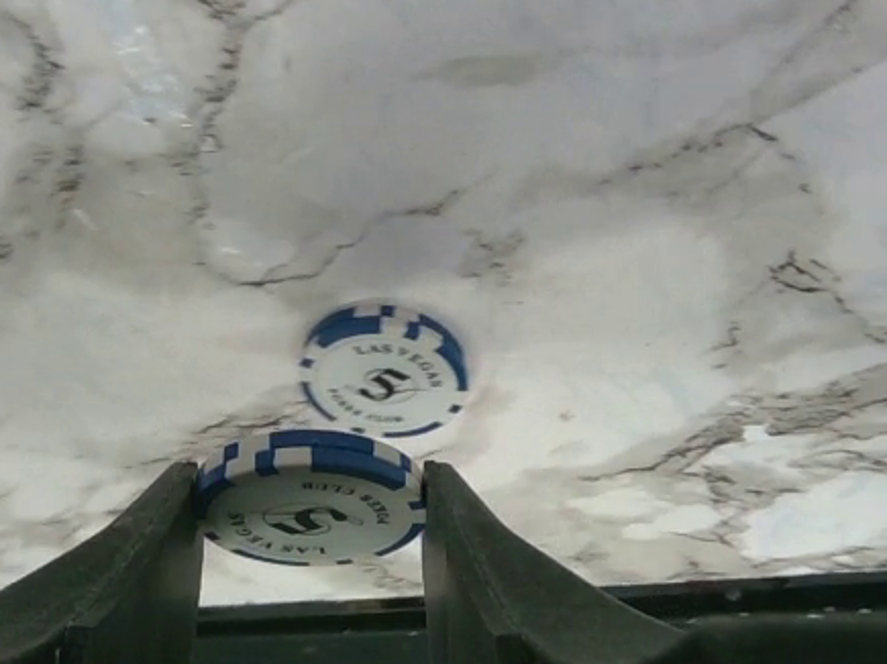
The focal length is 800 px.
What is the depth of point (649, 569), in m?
0.249
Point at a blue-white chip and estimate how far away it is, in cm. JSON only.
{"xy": [288, 498], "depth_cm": 12.1}
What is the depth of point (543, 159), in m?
0.148
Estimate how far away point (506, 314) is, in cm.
17.7
